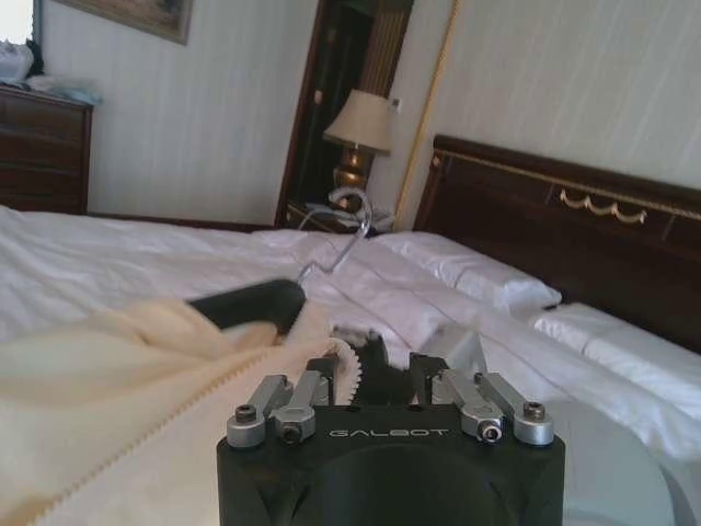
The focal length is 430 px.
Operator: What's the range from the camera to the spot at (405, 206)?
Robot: That's 2.72 m.
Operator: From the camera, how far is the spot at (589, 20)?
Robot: 1.86 m or so.
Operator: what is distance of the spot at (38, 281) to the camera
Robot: Roughly 0.97 m.
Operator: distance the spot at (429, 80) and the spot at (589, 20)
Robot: My estimate is 0.91 m.
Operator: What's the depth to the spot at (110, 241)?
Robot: It's roughly 1.30 m from the lens.
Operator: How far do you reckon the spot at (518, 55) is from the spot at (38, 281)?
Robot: Close to 2.20 m.
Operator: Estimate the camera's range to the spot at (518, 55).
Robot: 2.12 m.
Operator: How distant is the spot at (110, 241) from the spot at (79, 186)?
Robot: Roughly 1.71 m in a straight line.
